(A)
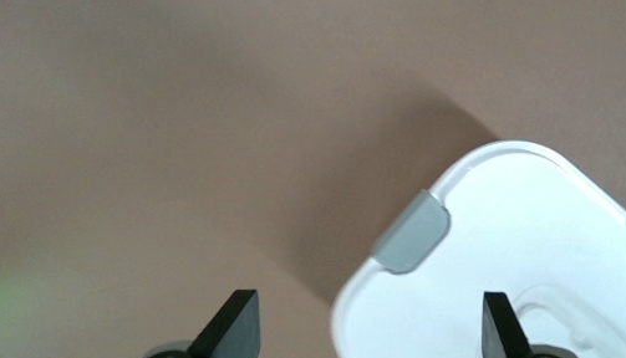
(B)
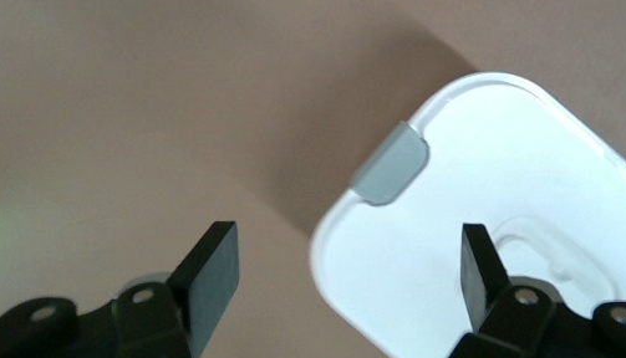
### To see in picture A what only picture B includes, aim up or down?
down

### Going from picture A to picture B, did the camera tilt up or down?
down

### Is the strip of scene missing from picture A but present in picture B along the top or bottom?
bottom

